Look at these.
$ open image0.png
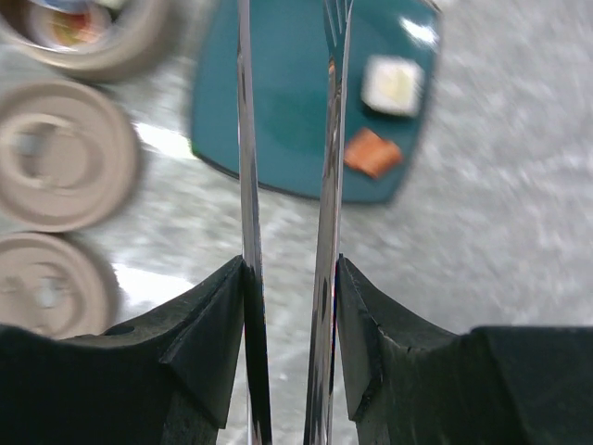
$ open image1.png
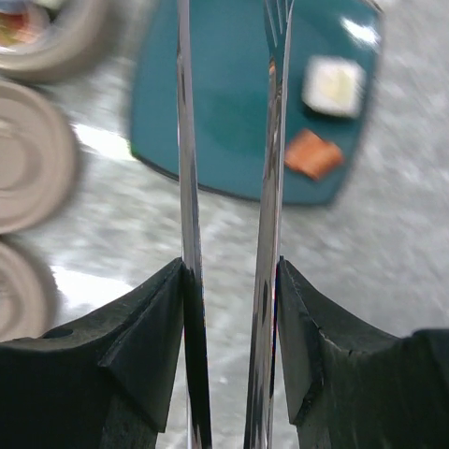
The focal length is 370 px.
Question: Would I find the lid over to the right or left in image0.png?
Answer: left

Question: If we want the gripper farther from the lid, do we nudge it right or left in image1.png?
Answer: right

